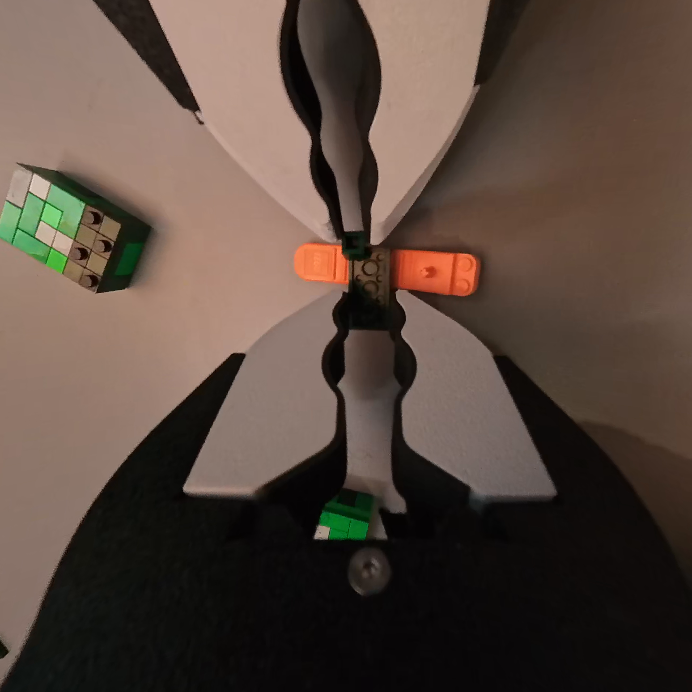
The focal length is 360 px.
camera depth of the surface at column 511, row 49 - 117 millimeters
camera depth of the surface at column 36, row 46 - 145 millimeters
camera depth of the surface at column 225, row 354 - 171 millimeters
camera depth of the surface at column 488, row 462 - 69 millimeters
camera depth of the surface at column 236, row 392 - 85 millimeters
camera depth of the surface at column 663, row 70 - 111 millimeters
